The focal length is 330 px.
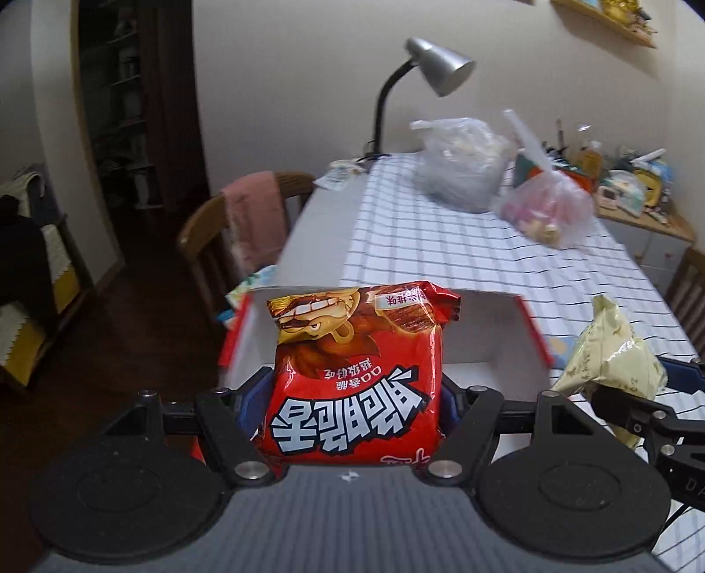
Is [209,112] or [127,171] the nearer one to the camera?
[209,112]

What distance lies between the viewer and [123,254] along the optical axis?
192.6 cm

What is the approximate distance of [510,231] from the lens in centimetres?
63.7

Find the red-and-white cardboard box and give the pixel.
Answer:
(493, 335)

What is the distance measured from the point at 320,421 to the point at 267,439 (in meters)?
0.02

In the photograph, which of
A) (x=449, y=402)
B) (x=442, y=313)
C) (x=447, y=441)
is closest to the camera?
(x=447, y=441)

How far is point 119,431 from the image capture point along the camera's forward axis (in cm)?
6.9

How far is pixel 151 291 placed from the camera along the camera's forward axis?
1.61 m

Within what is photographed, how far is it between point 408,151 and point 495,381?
34.14 inches

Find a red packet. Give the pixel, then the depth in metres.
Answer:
[357, 375], 0.123 metres

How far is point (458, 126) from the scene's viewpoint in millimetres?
667

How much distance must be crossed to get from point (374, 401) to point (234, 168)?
3.854ft

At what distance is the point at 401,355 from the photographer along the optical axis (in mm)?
125

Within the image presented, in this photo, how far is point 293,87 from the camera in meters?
0.91

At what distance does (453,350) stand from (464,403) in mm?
274

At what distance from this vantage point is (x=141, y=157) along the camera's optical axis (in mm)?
2388

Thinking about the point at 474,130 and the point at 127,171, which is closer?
the point at 474,130

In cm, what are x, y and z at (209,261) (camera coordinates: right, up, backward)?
(-31.7, 7.3, -70.3)

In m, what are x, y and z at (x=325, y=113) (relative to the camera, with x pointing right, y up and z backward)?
(-0.076, 0.582, -0.954)
